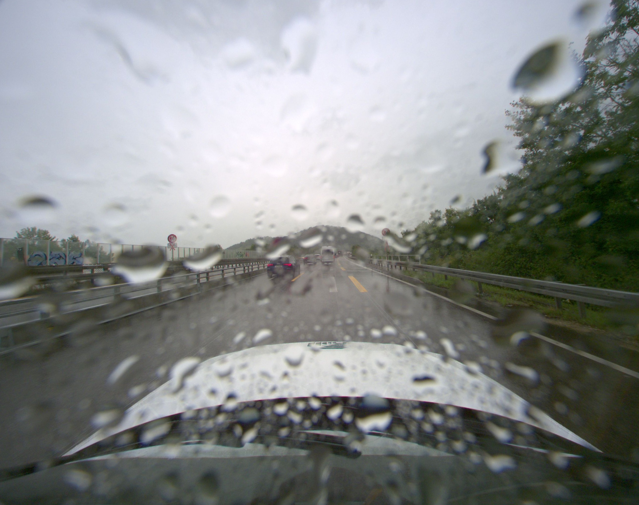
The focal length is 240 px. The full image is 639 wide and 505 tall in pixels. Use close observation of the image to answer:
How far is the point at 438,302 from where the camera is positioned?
275 inches

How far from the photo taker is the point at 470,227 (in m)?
26.8

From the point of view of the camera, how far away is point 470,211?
27599mm

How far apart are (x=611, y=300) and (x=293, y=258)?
1283 centimetres

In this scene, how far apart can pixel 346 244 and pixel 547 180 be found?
14645mm

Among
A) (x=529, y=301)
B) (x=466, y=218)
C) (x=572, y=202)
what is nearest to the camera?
(x=529, y=301)

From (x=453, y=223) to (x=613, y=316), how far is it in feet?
89.5

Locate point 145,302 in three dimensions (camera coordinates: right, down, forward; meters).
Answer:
(-5.21, 1.48, 6.98)

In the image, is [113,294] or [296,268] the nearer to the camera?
[113,294]

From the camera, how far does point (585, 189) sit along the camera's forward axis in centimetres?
781

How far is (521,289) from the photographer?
603cm

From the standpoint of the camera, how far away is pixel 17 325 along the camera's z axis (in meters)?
4.19

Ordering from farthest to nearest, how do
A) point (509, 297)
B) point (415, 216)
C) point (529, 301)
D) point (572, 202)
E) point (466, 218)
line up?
point (466, 218) > point (415, 216) > point (572, 202) > point (509, 297) > point (529, 301)

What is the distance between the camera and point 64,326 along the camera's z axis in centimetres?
476

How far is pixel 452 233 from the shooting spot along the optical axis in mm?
27183

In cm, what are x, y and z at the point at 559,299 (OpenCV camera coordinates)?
(581, 117, 591)

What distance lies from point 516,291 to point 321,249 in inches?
1003

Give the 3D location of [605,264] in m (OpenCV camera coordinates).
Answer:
(8.95, 0.42, 7.60)

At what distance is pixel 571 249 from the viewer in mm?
8546

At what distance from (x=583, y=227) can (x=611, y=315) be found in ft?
13.4

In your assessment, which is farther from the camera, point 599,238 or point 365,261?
point 365,261

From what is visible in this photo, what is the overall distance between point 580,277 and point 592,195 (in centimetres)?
267

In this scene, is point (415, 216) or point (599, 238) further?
point (415, 216)
